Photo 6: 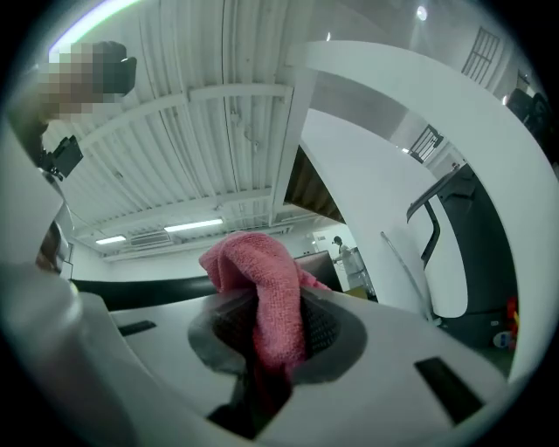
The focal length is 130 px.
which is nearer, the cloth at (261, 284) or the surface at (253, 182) the cloth at (261, 284)
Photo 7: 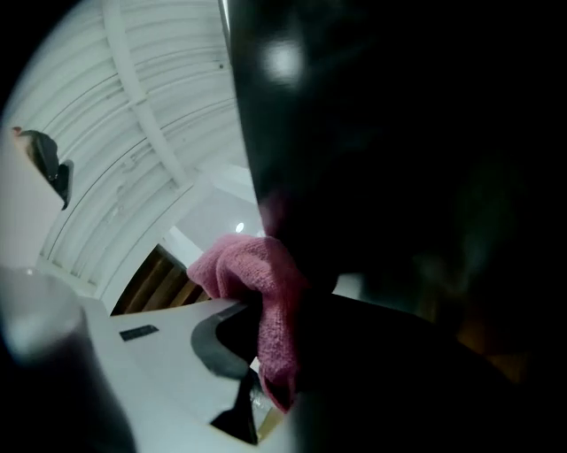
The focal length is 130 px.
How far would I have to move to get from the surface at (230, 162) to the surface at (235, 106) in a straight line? approximately 0.85 m
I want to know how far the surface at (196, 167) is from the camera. approximately 1.47 m
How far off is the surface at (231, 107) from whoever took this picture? approximately 1.40 m
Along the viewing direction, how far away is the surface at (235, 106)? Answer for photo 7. approximately 1.43 m
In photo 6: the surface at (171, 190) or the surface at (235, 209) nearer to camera the surface at (171, 190)
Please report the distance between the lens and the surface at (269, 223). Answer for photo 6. approximately 3.36 m
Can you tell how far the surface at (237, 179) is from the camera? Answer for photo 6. approximately 2.22 m
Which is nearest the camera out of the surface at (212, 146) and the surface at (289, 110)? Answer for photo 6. the surface at (289, 110)
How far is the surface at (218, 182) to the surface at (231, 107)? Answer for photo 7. approximately 1.08 m
